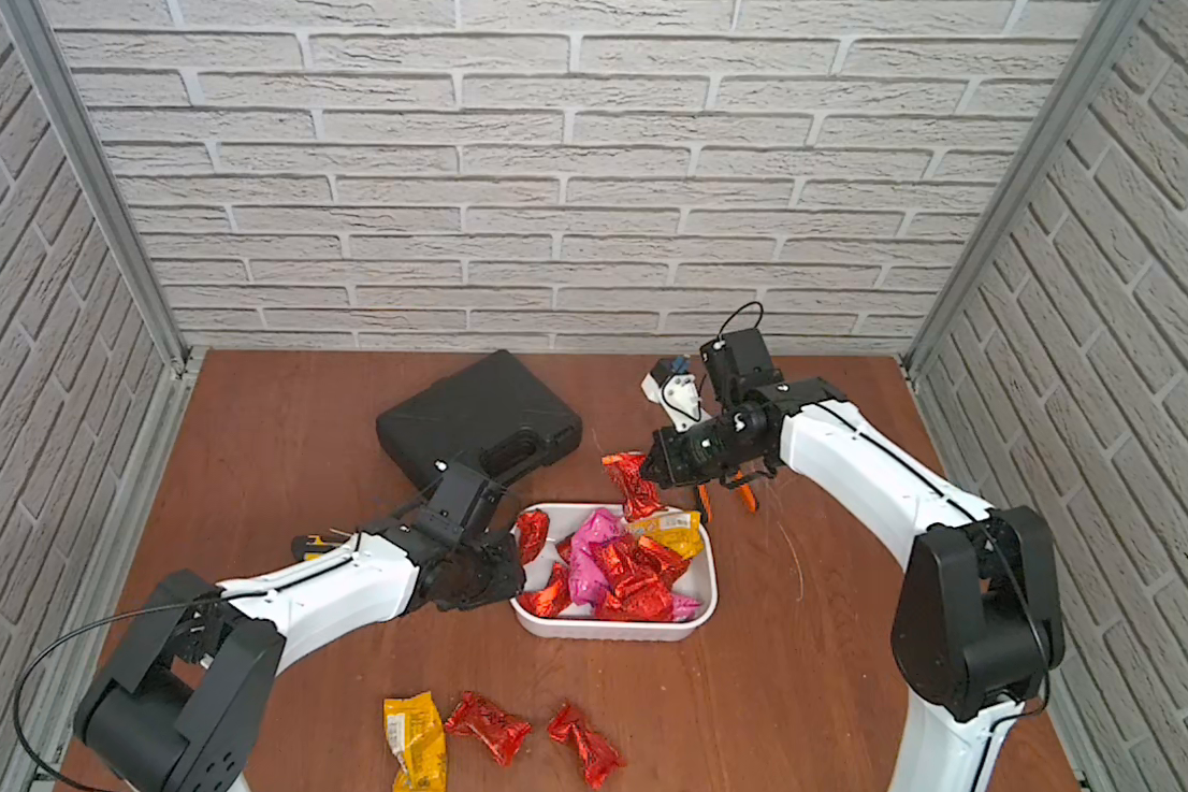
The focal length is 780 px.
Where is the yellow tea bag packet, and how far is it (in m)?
(416, 729), 0.812 m
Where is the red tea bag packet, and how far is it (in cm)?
(502, 735), 83.1 cm
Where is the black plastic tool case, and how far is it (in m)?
(473, 412), 1.104 m
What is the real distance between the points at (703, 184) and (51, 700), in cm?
104.4
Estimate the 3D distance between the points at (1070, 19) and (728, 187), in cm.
40.0
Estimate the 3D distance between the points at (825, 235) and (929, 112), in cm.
19.7
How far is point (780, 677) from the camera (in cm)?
91.6
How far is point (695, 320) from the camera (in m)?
1.226
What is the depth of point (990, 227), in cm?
105.5
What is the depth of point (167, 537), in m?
1.028
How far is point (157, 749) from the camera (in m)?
0.461
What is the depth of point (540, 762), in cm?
84.6
